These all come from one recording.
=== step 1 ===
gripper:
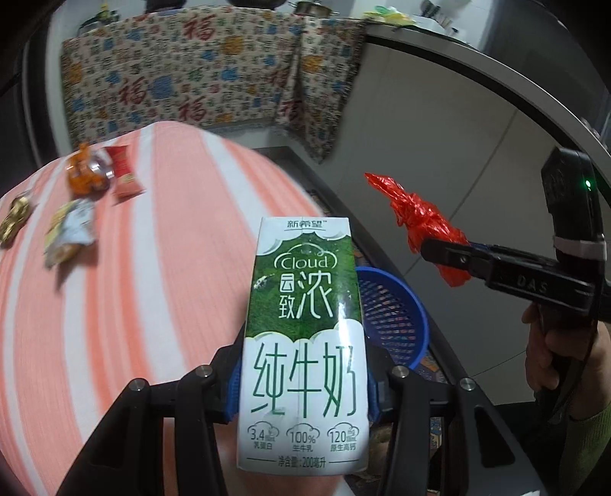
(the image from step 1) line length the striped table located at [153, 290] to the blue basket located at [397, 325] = 534 mm
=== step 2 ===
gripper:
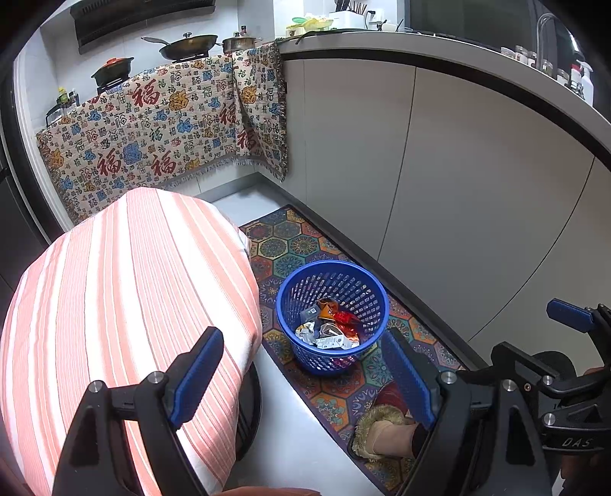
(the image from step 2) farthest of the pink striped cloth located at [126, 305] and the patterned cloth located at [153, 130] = the patterned cloth
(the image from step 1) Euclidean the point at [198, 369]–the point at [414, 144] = 673 mm
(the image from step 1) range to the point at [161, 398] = 63 mm
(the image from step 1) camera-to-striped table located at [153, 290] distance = 160 mm
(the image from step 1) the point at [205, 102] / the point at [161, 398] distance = 972 mm
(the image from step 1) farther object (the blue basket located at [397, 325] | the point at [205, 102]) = the point at [205, 102]
